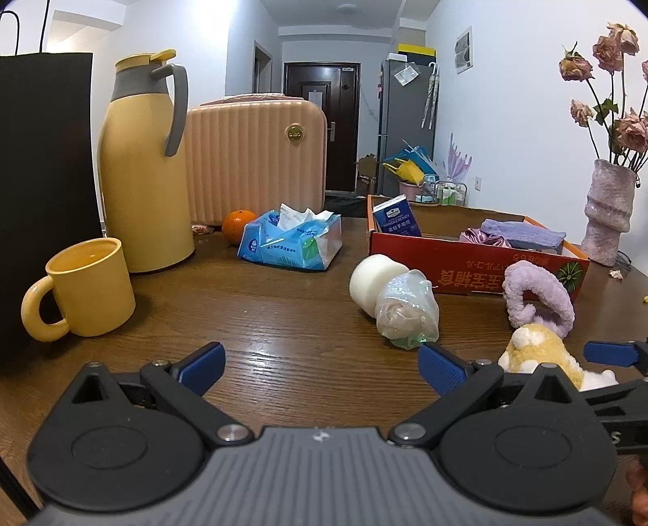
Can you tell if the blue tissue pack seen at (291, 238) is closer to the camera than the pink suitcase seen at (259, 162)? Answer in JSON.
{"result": true}
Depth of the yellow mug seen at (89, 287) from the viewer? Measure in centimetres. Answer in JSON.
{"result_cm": 22.7}
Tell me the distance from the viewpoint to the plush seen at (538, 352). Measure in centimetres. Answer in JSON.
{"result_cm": 17.8}
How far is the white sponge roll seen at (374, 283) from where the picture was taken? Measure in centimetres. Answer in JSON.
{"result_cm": 27.7}
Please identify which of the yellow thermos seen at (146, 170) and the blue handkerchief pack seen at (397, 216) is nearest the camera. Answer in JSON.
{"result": "yellow thermos"}
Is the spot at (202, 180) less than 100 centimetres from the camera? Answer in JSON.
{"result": true}
